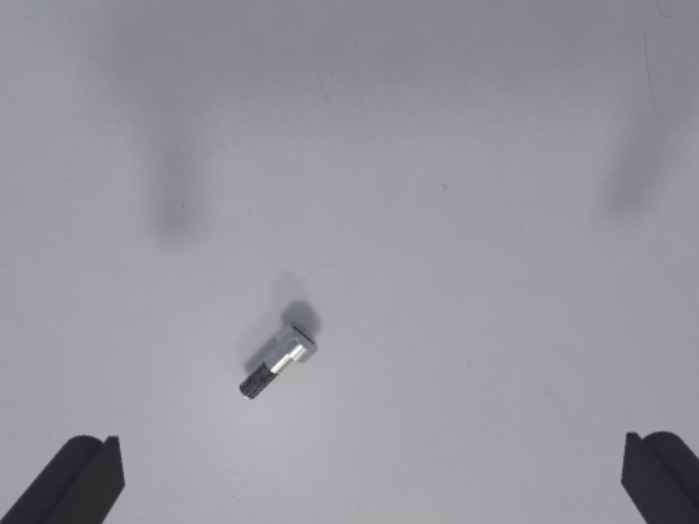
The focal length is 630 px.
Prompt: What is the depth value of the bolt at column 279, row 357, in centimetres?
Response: The bolt at column 279, row 357 appears at a camera distance of 17.4 cm.

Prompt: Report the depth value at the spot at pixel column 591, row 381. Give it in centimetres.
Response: The camera sees the spot at pixel column 591, row 381 at a depth of 18.7 cm.

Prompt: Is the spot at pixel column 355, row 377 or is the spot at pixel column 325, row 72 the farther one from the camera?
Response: Of the spot at pixel column 355, row 377 and the spot at pixel column 325, row 72, the more distant from the viewpoint is the spot at pixel column 355, row 377.

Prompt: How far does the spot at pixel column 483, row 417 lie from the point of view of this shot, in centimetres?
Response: The distance from the camera to the spot at pixel column 483, row 417 is 19.0 cm.

